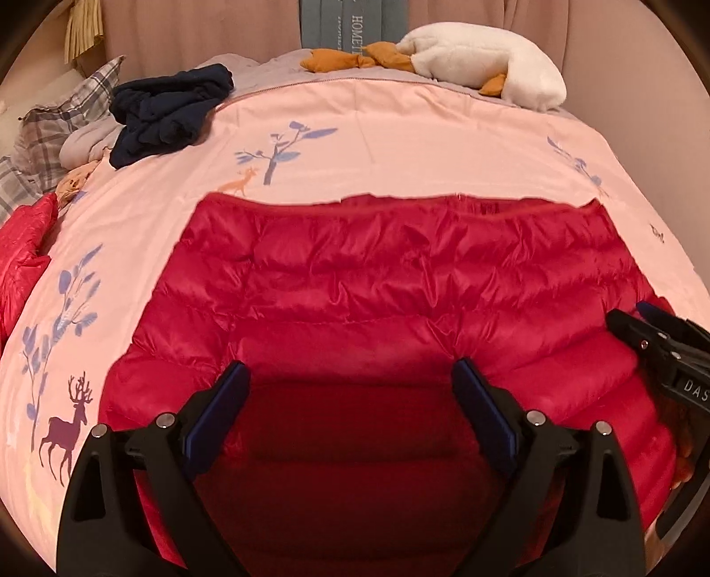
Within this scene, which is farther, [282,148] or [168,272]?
[282,148]

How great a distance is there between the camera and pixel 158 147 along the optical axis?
1.328 ft

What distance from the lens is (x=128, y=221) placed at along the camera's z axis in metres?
0.284

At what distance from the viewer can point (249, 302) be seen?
0.129 metres

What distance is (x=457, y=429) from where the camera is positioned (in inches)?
3.85

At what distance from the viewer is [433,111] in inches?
17.83

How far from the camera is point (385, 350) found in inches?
4.34

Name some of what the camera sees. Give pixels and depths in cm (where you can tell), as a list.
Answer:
- pink quilt (399, 132): 40.7 cm
- plaid pillow (71, 111)
- white plush goose (479, 61)
- dark navy garment (168, 111): 36.5 cm

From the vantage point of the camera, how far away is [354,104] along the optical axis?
1.484 ft

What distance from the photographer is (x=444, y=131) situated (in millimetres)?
423

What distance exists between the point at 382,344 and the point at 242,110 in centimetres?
56.2

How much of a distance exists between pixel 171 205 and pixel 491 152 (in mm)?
495

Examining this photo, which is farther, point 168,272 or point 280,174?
point 280,174

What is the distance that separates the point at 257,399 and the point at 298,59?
1.097m

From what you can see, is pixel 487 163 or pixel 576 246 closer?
pixel 576 246

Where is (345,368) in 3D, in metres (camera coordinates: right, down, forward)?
(-0.003, 0.032, 0.109)

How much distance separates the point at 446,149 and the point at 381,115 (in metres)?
0.176

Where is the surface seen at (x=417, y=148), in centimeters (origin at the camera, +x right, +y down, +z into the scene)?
(9.9, -21.5, 37.1)
